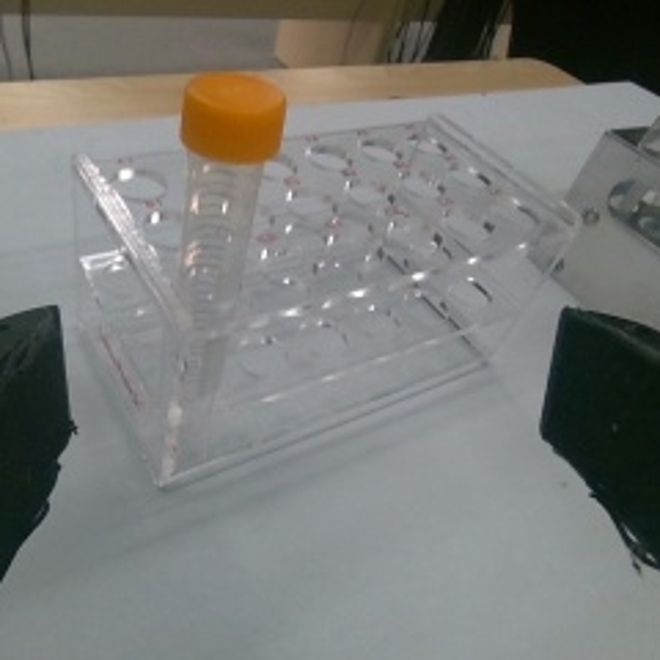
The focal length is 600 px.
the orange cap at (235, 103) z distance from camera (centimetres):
11.4
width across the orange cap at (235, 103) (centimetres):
1.9
